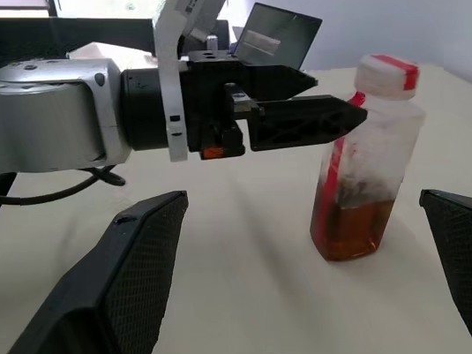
the white cap @ x=386, y=76 or the bottle @ x=365, y=163 farther away - the bottle
